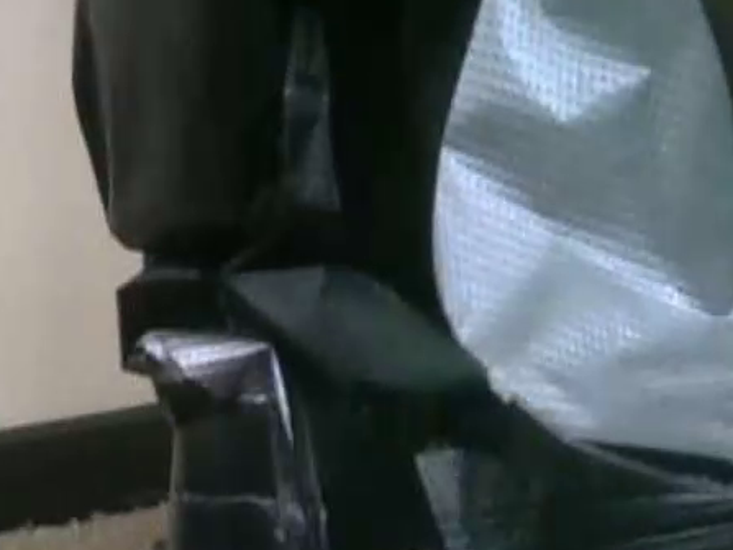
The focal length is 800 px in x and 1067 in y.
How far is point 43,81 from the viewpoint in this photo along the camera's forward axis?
398 mm

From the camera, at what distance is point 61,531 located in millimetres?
466

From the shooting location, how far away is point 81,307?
448 mm

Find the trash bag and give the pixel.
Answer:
[578,224]

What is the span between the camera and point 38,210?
1.379 feet

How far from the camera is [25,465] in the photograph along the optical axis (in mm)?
461

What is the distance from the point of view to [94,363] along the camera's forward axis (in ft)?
1.524
